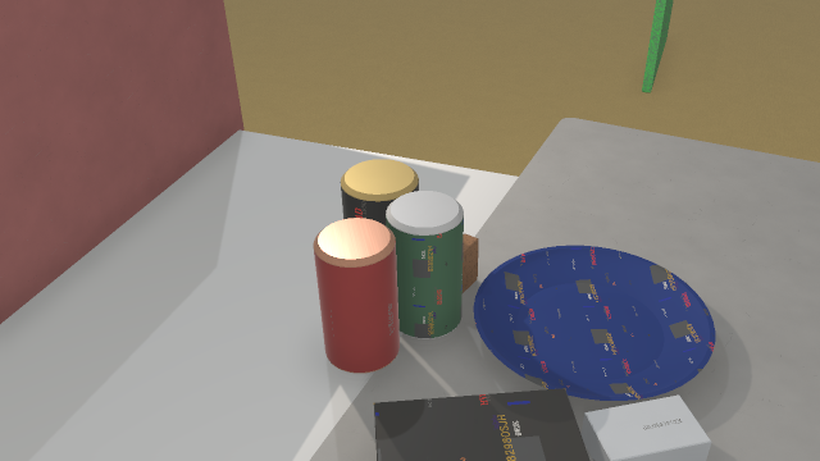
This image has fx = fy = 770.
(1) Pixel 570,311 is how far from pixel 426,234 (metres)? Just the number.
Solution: 0.18
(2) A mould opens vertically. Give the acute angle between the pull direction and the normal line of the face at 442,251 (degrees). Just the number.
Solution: 90
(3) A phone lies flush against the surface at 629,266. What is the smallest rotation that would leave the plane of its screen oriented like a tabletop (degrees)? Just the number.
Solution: 29
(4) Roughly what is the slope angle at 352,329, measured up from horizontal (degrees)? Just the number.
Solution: 90
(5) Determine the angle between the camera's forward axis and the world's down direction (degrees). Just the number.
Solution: 56
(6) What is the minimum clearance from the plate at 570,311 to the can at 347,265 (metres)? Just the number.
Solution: 0.07
